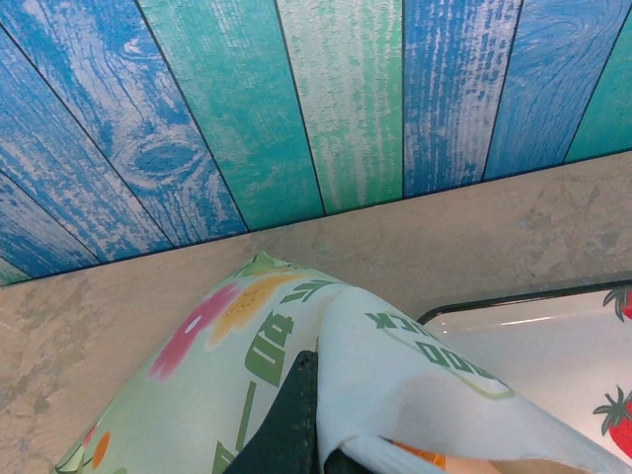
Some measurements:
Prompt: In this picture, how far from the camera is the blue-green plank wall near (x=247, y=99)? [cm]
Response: 33.7cm

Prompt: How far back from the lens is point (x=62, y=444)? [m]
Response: 0.342m

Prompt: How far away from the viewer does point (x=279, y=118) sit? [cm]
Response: 35.6cm

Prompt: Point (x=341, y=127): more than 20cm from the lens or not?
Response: yep

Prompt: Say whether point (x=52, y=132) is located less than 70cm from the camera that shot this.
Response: yep

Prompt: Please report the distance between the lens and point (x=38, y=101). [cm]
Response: 31.0cm

